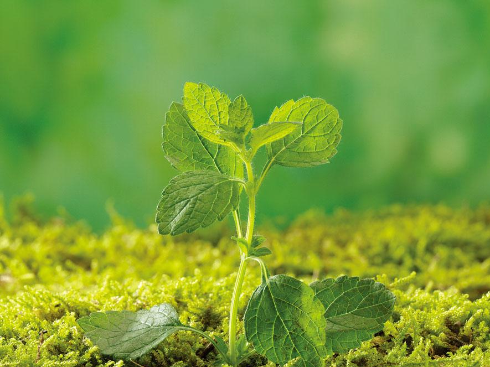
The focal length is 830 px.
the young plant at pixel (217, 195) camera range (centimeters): 25.5
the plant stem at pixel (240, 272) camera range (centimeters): 26.9
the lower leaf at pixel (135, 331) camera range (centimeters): 27.2
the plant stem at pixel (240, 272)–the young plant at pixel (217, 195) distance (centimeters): 2.9
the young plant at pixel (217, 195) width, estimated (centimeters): 9.8
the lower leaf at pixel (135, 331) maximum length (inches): 1.8
